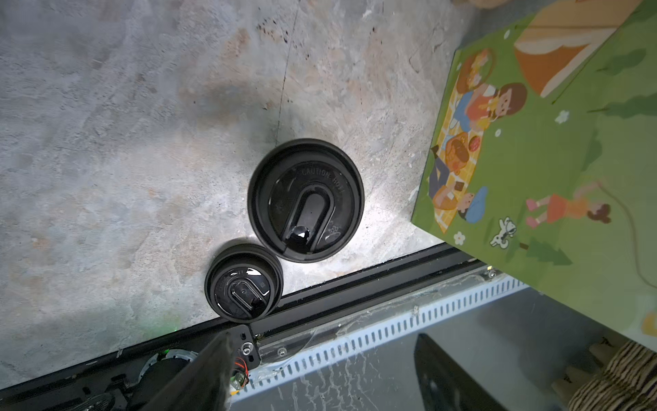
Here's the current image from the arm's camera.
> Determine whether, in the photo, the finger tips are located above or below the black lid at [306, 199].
In the photo, the finger tips are below the black lid at [306, 199].
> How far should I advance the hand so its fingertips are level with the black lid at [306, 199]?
Close to 3.2 in.
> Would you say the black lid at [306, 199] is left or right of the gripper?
Left, judging by the image.
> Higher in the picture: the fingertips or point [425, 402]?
The fingertips are higher in the picture.
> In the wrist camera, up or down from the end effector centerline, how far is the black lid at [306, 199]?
A correction of 0.9 in up.
